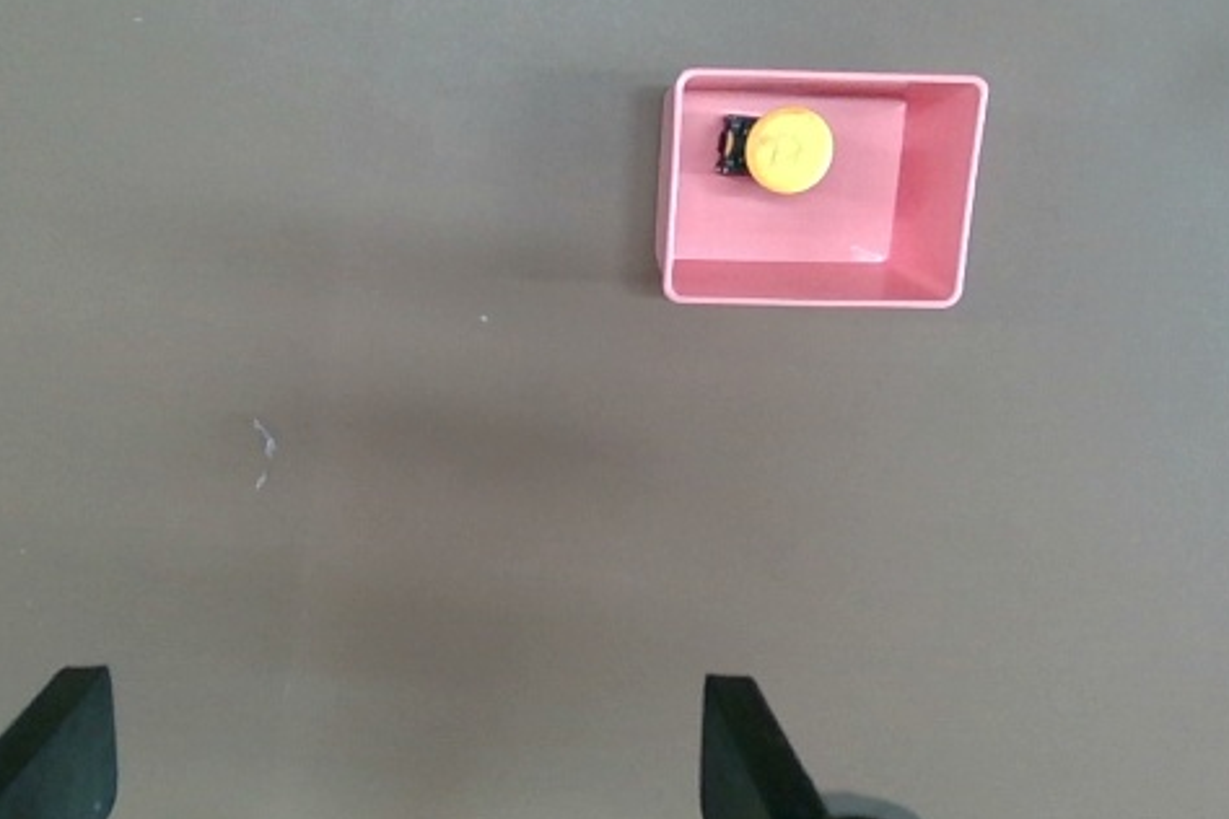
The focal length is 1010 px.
[INFO] width (the yellow button at 792,143): 37 millimetres.
[INFO] Euclidean the yellow button at 792,143–the pink tub at 877,239: 123 millimetres.
[INFO] more remote of the pink tub at 877,239 and the yellow button at 792,143: The pink tub.
